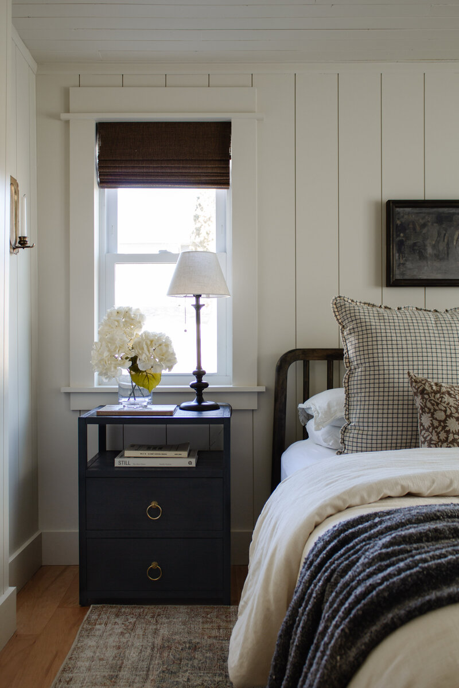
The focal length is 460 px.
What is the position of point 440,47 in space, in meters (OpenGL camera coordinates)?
(1.00, 1.40, -2.15)

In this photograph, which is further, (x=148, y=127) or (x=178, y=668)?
(x=148, y=127)

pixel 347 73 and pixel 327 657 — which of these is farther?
pixel 347 73

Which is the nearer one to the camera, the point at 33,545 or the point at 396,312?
the point at 396,312

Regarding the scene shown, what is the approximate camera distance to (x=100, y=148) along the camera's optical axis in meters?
2.30

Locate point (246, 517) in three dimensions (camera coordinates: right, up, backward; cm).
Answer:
(9, -87, -229)

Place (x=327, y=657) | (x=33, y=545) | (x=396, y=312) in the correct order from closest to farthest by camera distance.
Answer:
1. (x=327, y=657)
2. (x=396, y=312)
3. (x=33, y=545)

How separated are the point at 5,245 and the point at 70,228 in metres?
0.66

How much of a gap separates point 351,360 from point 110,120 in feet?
5.53

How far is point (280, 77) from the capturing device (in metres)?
2.28

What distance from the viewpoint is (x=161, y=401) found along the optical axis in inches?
90.8

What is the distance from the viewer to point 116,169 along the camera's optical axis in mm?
2307

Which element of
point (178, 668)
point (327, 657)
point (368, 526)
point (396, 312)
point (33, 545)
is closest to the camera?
point (327, 657)

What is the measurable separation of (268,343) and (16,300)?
3.96 ft

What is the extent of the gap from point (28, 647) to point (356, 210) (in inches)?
90.3

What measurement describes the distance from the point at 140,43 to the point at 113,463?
190cm

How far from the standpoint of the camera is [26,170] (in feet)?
7.15

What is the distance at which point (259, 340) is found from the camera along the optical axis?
7.57ft

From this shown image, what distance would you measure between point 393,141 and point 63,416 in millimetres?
2159

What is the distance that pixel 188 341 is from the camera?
2.40 meters

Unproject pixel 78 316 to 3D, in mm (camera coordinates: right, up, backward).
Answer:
(-755, 136, -2277)

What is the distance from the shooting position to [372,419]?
1.64m

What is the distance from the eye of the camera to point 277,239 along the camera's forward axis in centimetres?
229
